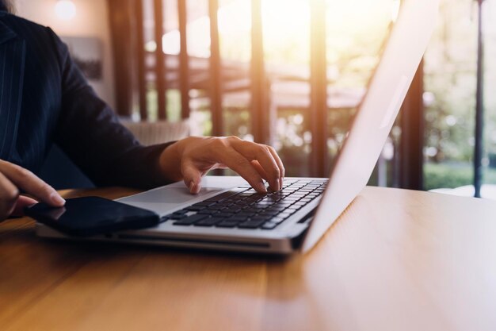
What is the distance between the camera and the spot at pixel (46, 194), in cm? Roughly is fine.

71

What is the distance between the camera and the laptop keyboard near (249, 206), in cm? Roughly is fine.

73

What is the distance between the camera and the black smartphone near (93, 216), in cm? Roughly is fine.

66

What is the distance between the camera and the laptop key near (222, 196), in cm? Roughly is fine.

80

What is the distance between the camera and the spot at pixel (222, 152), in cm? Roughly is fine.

88

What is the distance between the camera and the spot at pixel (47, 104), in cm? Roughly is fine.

115

